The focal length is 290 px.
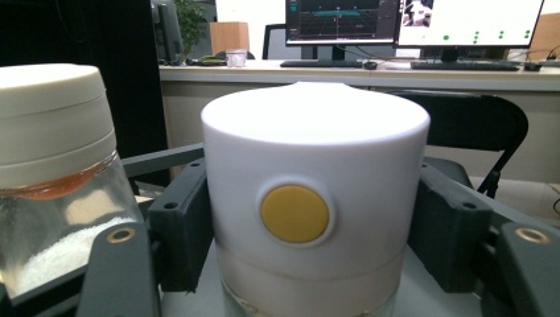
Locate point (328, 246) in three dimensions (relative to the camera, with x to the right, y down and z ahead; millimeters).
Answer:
(11, 20, 66)

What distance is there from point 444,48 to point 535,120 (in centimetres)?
54.6

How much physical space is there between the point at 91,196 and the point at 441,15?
5.680 feet

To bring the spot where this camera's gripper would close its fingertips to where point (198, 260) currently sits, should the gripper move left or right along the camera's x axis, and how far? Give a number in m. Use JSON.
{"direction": "left", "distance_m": 0.031}

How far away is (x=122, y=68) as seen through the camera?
1347 mm

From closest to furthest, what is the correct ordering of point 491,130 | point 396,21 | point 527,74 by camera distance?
1. point 491,130
2. point 527,74
3. point 396,21

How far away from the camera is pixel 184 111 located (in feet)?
5.612

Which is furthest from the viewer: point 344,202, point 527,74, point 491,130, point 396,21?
point 396,21

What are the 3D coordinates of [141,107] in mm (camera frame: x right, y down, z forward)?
(-670, -249, 1399)

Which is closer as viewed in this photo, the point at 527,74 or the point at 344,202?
the point at 344,202

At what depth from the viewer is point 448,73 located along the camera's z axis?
4.289 ft

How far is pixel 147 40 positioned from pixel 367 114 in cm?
145.7

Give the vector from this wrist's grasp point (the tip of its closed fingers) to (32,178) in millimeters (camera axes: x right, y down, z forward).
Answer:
(-110, 2, 4)

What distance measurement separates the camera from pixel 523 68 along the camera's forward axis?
51.32 inches

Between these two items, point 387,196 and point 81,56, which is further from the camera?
point 81,56

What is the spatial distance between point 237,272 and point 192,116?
1732 millimetres

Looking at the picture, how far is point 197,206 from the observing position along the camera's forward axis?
77 millimetres

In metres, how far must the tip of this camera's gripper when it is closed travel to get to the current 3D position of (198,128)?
1.703

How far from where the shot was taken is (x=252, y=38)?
3.912 metres

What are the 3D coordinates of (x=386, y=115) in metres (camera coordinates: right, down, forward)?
(0.026, -0.010, 0.069)

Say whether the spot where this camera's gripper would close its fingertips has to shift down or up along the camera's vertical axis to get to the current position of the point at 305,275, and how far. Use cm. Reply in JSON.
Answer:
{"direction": "down", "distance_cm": 2.1}

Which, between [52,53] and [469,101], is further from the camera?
[52,53]

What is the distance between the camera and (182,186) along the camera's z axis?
0.081 metres

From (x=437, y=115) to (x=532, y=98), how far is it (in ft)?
2.498

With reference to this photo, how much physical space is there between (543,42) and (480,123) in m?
1.166

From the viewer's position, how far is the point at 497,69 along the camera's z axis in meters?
1.303

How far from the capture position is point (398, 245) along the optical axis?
7.5 centimetres
